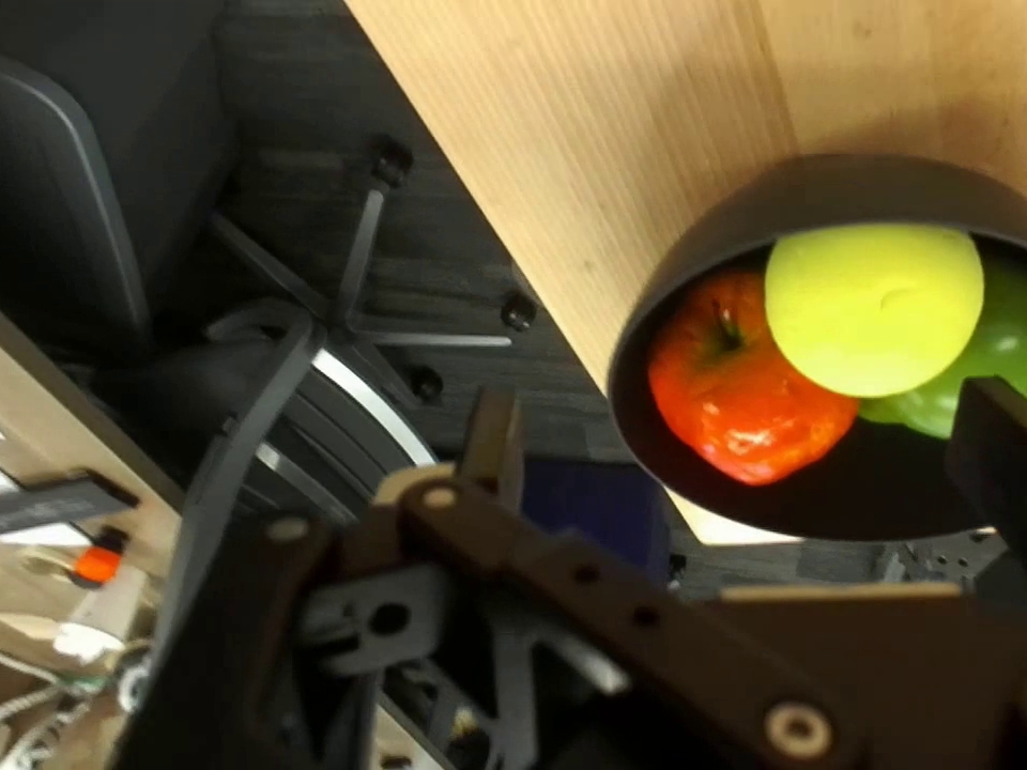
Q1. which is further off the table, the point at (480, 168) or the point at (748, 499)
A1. point at (748, 499)

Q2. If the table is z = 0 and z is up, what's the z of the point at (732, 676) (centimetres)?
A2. 20.8

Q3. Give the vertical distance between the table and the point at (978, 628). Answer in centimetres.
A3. 19.4

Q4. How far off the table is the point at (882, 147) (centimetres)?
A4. 0.0

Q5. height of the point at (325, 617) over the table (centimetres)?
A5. 20.2

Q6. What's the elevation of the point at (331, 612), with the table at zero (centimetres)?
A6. 20.1

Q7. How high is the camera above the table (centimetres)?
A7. 23.3

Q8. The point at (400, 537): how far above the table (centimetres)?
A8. 18.8

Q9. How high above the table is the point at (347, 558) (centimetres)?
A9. 19.4

